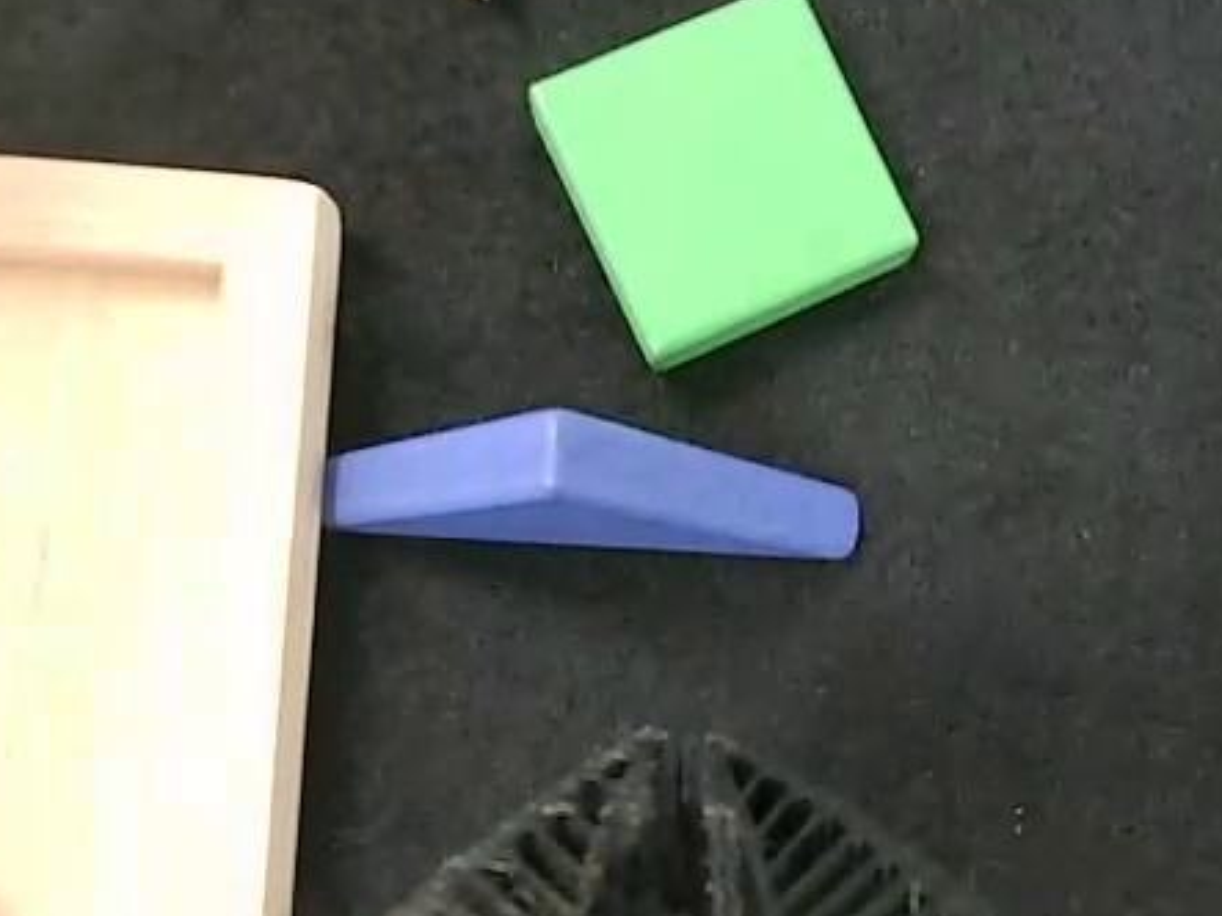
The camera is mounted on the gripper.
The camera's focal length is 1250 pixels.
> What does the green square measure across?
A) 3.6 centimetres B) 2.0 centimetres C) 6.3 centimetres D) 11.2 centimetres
A
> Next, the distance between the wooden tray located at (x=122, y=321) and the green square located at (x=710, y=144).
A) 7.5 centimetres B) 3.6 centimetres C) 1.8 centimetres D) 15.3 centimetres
A
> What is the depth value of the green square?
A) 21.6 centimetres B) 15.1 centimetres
B
